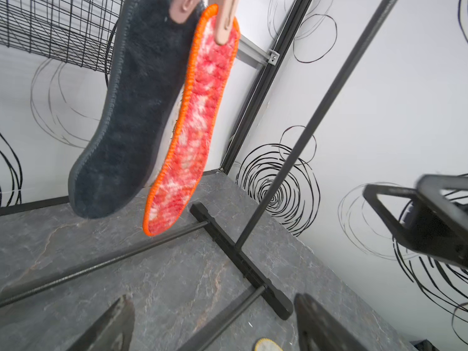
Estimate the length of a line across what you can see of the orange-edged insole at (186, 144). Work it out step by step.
Physical span ≈ 20.2 cm
Edges: (161, 232), (216, 43)
Span in pixels = sqrt((216 - 161)^2 + (232 - 43)^2) = 197 px
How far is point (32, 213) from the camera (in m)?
0.379
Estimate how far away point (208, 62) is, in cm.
16.8
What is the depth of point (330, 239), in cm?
64.7
